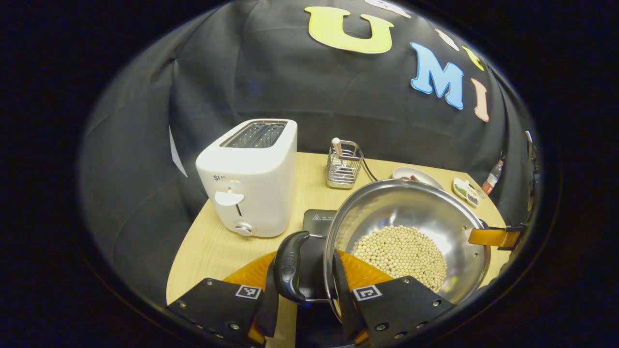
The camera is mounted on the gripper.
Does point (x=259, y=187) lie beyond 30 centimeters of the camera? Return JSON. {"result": false}
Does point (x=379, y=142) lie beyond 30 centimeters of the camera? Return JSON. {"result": true}
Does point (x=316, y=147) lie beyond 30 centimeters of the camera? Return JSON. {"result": true}
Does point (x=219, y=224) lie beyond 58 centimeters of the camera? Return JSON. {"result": false}
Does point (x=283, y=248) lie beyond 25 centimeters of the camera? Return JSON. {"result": false}
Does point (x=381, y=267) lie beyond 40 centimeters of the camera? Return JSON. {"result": false}
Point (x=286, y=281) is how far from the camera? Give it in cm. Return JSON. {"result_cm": 8.2}
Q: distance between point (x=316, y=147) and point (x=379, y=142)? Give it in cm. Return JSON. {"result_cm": 26.3}
